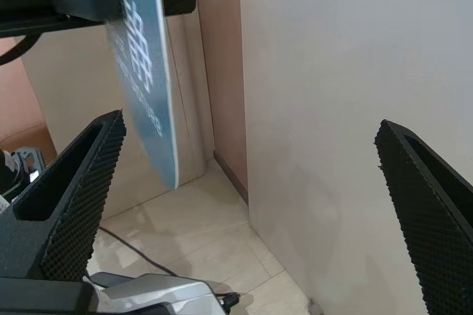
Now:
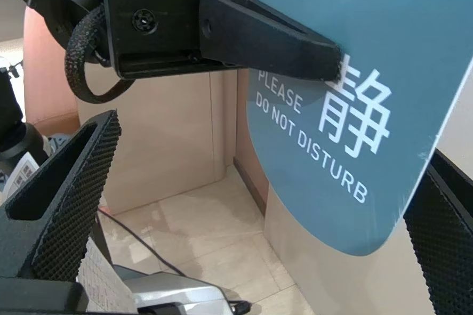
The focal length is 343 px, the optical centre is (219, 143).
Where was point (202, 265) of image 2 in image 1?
[191, 262]
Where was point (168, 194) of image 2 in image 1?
[151, 195]
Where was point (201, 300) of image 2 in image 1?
[189, 298]
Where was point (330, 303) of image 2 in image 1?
[318, 284]
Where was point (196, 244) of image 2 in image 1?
[183, 242]
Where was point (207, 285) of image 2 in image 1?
[194, 281]
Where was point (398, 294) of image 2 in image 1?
[378, 268]
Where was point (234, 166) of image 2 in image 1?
[215, 159]
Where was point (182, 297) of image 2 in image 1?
[169, 297]
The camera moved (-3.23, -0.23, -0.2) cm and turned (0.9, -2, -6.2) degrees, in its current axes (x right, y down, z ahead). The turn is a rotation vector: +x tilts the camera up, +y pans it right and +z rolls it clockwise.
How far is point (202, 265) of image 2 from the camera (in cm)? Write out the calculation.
Match in image 1: (191, 262)
Lens distortion: small
Corrected for the turn = (191, 262) rotated by (-0.9, 2, 6.2) degrees = (190, 265)
Disparity in x = 190 - 202 = -12 px
Pixels from centre = 190 - 219 = -29 px
Depth = (focal length * move right - pixels from centre * move ahead) / disparity = (343 * (-3.23) - (-29) * (-0.2)) / (-12) = (-1107.89 - 5.8) / (-12) = -1113.69 / (-12) = 92.8 cm
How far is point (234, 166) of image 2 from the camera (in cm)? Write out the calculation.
Match in image 1: (215, 159)
Lens distortion: small
Corrected for the turn = (215, 159) rotated by (-0.9, 2, 6.2) degrees = (225, 165)
Disparity in x = 225 - 234 = -9 px, too small to triangulate
Depth ~ 115.2 cm
